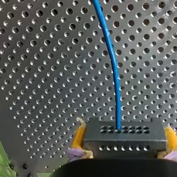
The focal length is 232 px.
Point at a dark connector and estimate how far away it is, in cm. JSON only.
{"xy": [124, 135], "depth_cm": 11.8}
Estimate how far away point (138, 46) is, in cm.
33.3
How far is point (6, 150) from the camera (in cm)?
45.7
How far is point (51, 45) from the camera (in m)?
0.334
